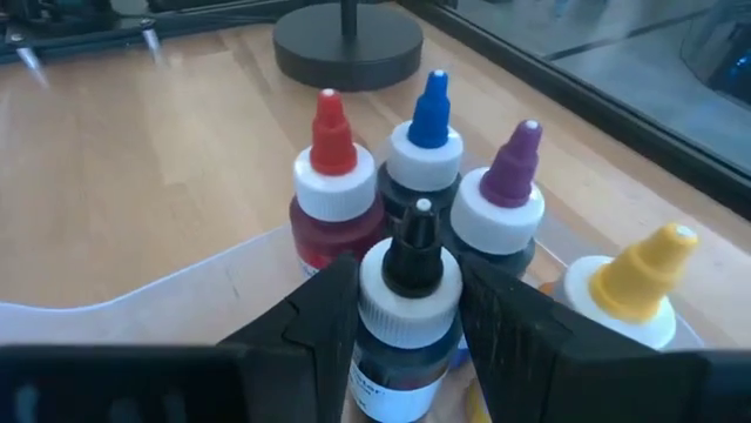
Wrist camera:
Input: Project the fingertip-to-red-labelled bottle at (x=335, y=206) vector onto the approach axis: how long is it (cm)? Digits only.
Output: 2.3
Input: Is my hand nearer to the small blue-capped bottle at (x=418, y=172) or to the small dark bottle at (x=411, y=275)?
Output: small dark bottle
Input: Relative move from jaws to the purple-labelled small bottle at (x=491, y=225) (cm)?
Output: 2.5 to the right, 1.1 up and 1.2 forward
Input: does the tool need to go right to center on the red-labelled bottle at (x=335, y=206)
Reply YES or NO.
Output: NO
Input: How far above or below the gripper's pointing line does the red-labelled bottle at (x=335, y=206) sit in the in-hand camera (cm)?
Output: 1.4 up
